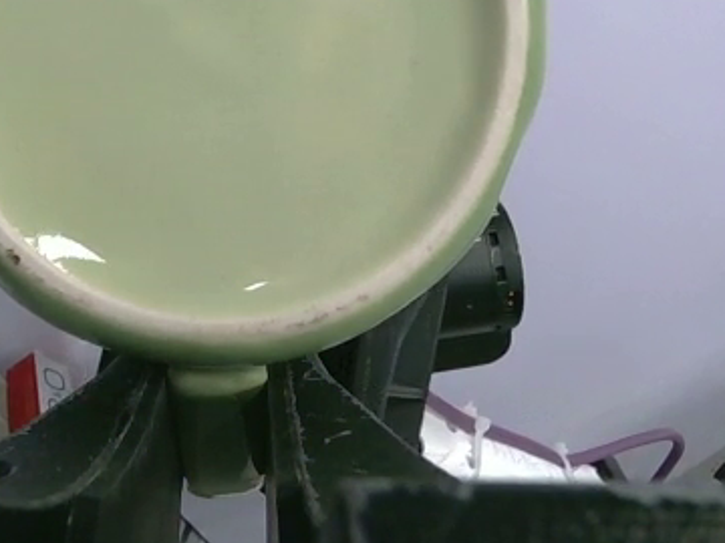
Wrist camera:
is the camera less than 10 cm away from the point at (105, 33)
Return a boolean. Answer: true
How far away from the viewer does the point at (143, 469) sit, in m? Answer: 0.08 m
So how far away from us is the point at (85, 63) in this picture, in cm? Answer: 9 cm
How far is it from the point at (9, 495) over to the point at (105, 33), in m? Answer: 0.05 m
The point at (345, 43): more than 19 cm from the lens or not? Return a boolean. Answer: false
